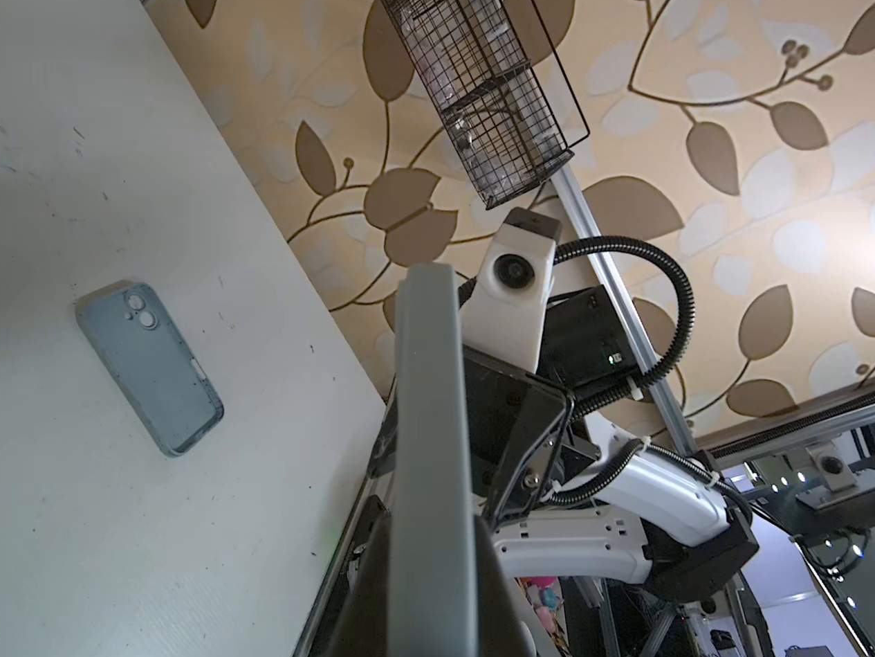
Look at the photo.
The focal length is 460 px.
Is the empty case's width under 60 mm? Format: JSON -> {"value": false}
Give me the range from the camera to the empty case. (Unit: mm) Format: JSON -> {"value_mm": 427}
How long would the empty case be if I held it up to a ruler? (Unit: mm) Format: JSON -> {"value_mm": 157}
